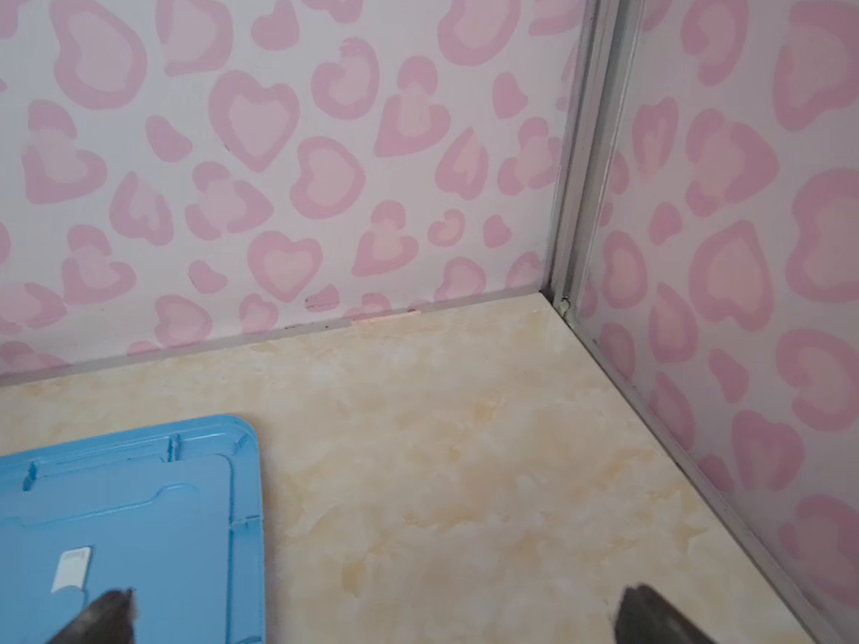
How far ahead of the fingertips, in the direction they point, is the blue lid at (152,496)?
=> About 8.1 in
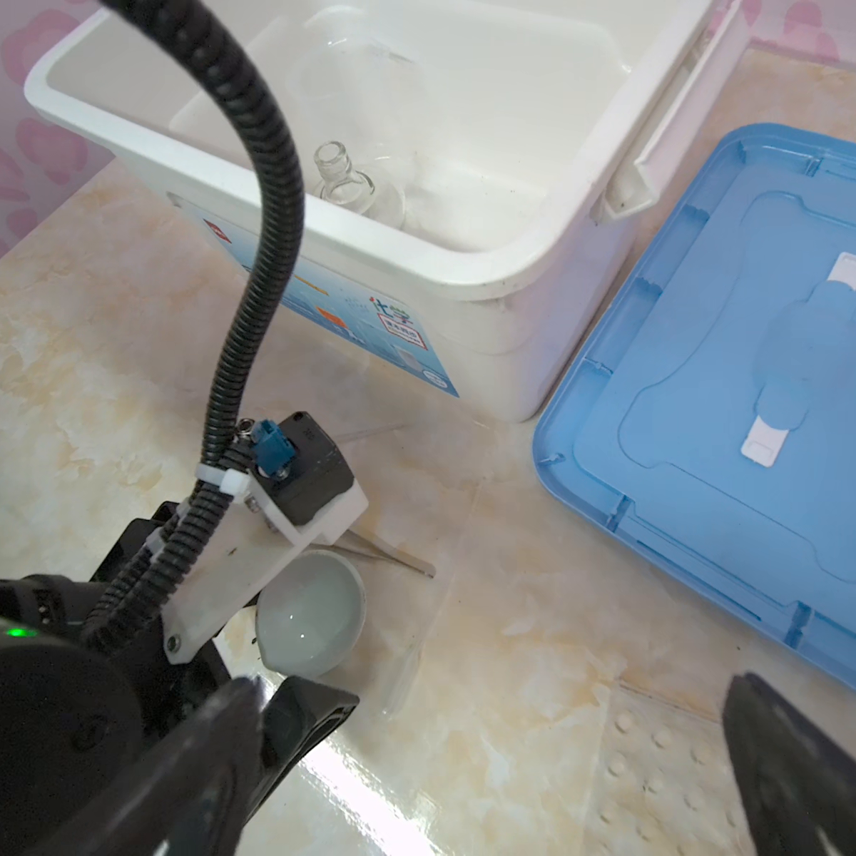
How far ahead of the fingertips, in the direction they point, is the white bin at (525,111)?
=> About 13.7 in
